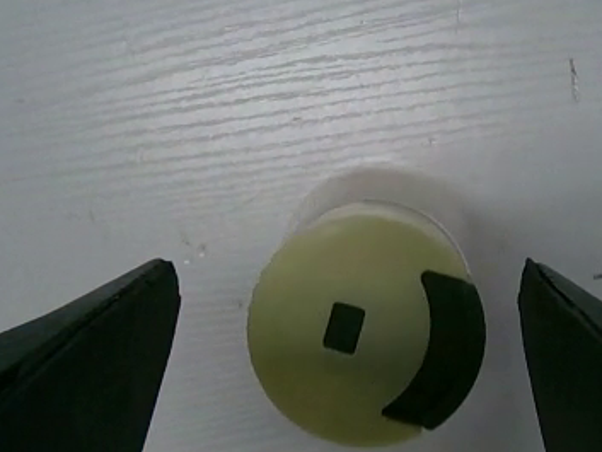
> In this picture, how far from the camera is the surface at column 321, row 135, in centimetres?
23.4
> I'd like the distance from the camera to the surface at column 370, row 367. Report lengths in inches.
5.2
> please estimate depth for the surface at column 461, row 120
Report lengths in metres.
0.227
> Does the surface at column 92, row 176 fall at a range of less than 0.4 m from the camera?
Yes
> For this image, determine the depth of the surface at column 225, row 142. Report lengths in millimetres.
239
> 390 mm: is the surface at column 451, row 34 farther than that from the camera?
No
